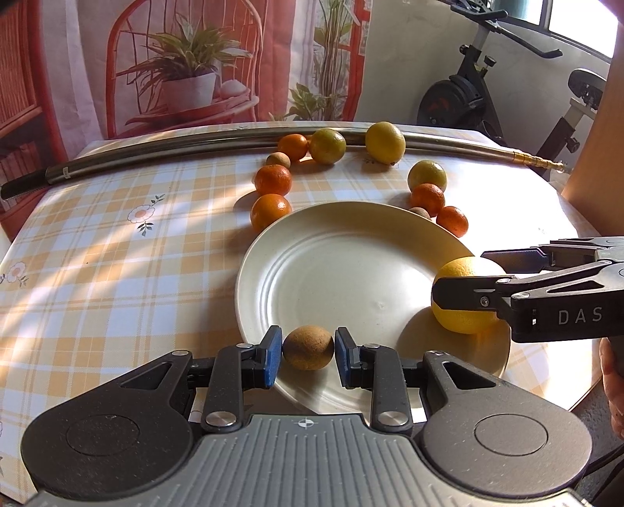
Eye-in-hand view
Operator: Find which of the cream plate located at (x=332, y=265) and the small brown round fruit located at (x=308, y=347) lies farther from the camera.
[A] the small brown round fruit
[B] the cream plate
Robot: [B] the cream plate
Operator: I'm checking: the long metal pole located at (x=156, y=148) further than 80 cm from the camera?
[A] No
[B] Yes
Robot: [A] No
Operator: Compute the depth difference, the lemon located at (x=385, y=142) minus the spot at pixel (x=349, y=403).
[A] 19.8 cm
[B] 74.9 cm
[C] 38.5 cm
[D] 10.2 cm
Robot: [A] 19.8 cm
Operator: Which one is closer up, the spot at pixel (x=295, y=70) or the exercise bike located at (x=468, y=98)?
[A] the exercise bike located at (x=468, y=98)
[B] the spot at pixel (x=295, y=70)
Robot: [B] the spot at pixel (x=295, y=70)
